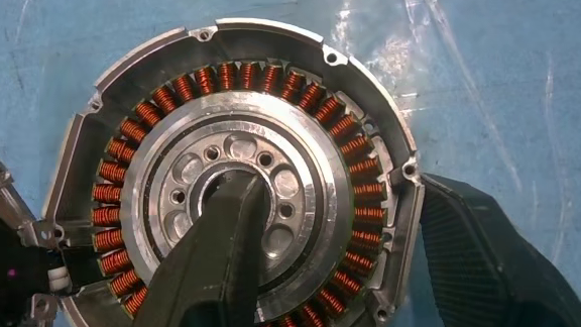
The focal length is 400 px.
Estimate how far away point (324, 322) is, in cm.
9.9
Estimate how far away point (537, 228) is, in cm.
10.9
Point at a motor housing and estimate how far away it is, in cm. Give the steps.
Position in the image: (308, 182)
Opposite edges: (61, 148), (410, 258)
Apparent size = sqrt((410 - 61)^2 + (258 - 148)^2) = 366 px
Actual size ≈ 9.5 cm
Depth = focal length * actual size / apparent size = 400 * 9.5 / 366 = 10.4 cm
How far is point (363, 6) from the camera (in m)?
0.127
